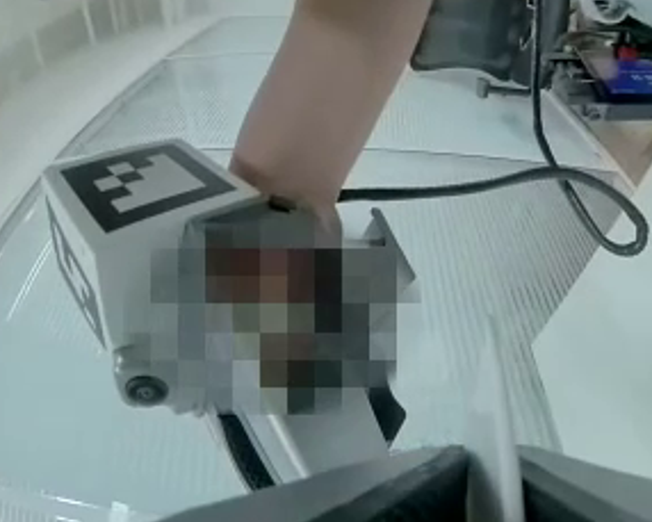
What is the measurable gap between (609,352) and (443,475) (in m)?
0.445

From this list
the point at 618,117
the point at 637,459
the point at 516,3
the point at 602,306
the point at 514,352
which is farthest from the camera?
the point at 516,3

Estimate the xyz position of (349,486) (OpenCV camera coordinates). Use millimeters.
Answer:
(2, 54, 76)

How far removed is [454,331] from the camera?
0.704 metres

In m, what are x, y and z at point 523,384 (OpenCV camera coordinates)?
(0.379, 0.254, 0.582)

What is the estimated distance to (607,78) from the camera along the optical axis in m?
0.190

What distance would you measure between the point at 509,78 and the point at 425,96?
1.513 ft

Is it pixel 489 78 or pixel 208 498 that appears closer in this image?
pixel 208 498

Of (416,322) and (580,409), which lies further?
(416,322)

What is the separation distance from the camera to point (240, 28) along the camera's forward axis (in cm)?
281.3

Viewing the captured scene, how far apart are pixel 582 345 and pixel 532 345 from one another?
18.5 cm

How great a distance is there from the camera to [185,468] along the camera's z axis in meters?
0.598

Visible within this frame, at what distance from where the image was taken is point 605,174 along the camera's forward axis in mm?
1082

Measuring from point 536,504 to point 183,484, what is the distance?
0.691 metres

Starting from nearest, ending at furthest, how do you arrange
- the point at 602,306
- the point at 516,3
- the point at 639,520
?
the point at 639,520 < the point at 602,306 < the point at 516,3

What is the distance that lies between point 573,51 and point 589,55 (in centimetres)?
1.6

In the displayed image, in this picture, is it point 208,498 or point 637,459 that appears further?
point 208,498

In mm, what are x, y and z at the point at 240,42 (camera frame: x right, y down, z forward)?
(-721, -1566, 2461)

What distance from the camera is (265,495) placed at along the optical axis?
72 millimetres

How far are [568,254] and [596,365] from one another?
1.792 feet

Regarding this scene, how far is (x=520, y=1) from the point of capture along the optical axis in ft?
4.228

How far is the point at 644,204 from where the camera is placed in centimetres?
29.1

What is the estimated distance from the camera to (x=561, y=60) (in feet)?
0.734
